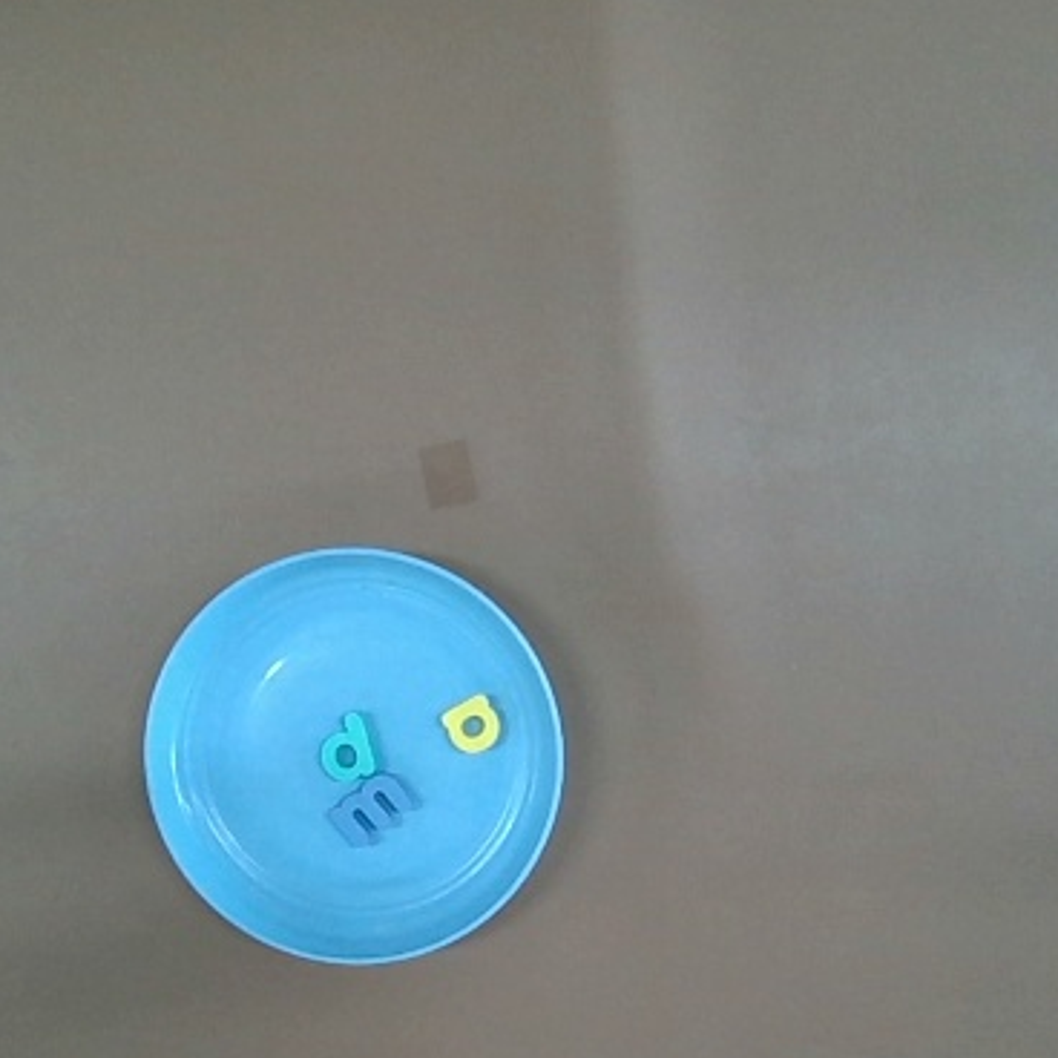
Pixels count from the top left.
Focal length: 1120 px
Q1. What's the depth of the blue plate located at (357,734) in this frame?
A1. ~539 mm

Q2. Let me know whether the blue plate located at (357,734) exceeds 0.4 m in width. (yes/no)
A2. No

